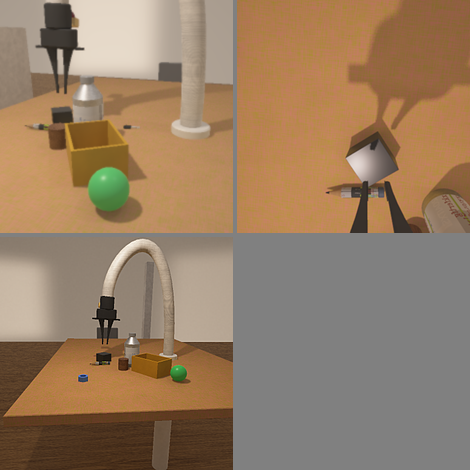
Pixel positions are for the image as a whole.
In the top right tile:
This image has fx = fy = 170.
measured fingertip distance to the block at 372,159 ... 45 mm
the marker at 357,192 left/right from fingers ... 23 mm to the left
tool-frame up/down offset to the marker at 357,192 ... 58 mm down
